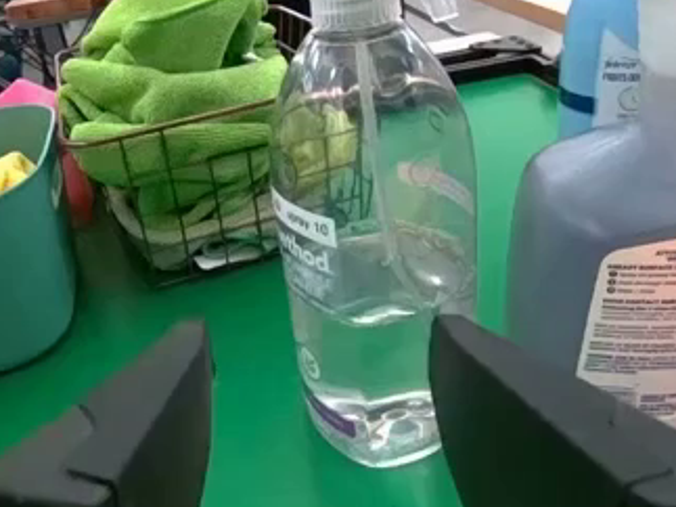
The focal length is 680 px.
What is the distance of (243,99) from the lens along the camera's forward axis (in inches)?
16.04

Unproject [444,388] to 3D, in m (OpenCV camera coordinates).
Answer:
(0.015, 0.020, 0.103)

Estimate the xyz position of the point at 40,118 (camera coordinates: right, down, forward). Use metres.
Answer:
(-0.214, -0.097, 0.467)

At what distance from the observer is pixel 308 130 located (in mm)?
254

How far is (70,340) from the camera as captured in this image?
0.43m

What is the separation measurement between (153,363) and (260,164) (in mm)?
357

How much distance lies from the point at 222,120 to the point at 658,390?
265 mm

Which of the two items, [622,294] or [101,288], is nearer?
[622,294]

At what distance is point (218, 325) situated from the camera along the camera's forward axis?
42.8 centimetres

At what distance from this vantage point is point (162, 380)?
80mm

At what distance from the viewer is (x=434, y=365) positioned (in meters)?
0.11

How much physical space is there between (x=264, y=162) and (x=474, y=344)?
1.159 ft

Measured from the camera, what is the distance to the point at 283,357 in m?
0.40

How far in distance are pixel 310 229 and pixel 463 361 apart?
0.17 meters

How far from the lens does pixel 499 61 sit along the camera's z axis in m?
0.78

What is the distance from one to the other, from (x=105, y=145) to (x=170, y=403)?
1.128 feet

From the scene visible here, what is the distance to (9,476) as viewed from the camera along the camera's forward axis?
0.06 metres

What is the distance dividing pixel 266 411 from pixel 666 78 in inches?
9.31

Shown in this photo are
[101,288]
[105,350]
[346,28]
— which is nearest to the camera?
[346,28]

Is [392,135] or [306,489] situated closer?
[392,135]

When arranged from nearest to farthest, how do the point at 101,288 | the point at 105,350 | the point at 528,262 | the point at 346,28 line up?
the point at 346,28 → the point at 528,262 → the point at 105,350 → the point at 101,288

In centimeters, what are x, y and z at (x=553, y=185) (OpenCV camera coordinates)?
(8.3, -2.7, 27.8)

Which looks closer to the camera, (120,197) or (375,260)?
(375,260)
